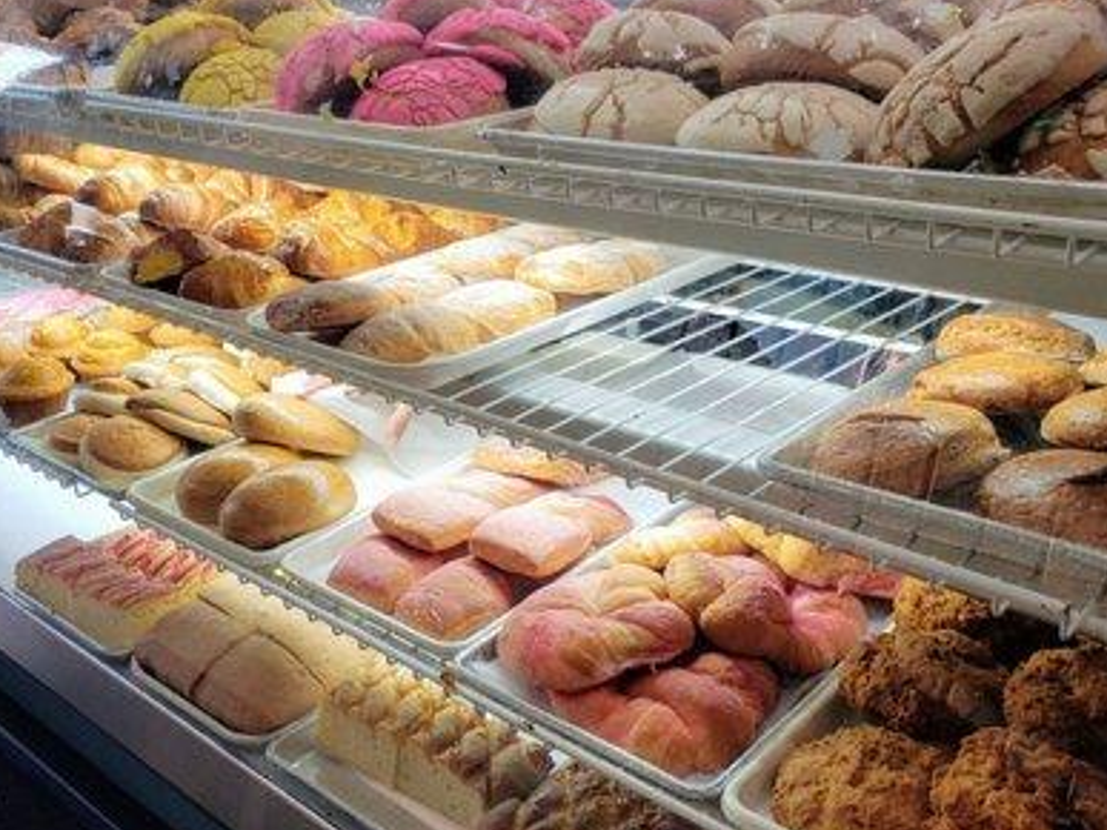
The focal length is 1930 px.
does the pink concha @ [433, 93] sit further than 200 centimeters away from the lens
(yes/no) No
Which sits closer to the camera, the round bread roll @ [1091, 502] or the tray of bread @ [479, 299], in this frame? round bread roll
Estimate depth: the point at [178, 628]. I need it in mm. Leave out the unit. 1671
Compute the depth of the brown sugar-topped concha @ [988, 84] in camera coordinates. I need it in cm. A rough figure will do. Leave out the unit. 102
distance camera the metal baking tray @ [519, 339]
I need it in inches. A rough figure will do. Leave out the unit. 57
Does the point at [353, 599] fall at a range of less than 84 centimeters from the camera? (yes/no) No
